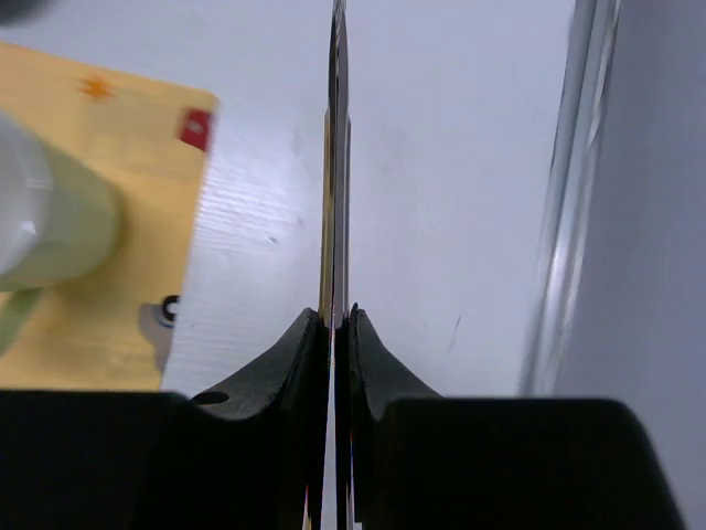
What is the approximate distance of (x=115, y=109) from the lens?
278 mm

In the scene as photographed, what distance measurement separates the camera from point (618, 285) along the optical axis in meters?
0.31

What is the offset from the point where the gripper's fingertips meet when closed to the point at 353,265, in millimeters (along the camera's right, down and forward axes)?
(6, -21, 148)

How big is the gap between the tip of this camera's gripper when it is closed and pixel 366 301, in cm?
15.0

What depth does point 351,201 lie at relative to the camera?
11.76 inches

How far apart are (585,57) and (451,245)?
0.19 meters

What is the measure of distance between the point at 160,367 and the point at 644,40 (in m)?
0.43

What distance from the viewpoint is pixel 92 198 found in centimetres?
22.3

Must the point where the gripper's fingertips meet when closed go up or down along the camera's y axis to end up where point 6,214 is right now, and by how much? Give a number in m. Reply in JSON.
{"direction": "up", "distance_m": 0.039}

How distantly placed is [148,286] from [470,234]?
0.729ft

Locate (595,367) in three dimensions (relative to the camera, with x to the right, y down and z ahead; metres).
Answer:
(0.180, 0.071, 0.318)

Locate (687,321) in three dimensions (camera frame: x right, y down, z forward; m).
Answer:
(0.198, 0.030, 0.253)

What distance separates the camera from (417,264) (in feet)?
1.00

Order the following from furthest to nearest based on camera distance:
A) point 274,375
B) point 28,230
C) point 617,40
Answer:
point 617,40, point 28,230, point 274,375

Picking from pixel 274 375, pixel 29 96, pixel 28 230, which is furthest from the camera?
pixel 29 96

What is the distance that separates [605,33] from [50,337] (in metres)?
0.46

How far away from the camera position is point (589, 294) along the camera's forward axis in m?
0.33

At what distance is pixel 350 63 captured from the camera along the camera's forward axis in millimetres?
301

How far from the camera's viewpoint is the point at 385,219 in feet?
0.99

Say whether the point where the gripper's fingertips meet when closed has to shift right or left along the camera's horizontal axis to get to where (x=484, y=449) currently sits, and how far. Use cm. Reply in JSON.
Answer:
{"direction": "right", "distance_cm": 1.6}

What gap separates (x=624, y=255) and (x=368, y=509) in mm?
315

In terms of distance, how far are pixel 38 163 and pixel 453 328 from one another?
0.25 m

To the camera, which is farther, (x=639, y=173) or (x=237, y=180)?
(x=639, y=173)

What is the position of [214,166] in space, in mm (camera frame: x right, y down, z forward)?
(-92, -70, 286)

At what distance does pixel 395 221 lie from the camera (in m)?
0.30

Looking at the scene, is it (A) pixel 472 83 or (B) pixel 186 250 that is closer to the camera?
(B) pixel 186 250

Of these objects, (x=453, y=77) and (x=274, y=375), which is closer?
(x=274, y=375)
